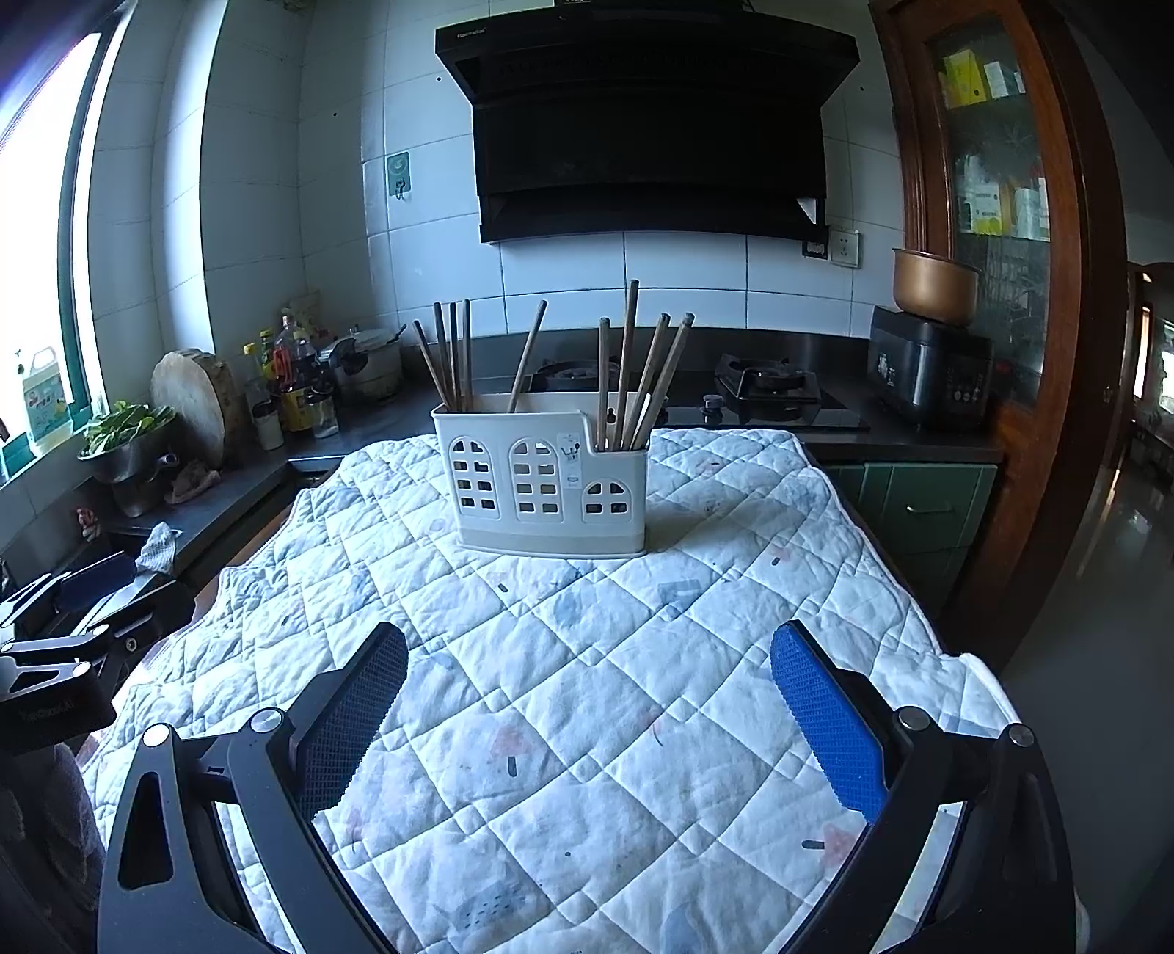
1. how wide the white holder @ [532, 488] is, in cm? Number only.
18.5
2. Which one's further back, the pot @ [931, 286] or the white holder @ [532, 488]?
pot
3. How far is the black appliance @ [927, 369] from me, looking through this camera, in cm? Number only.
70.2
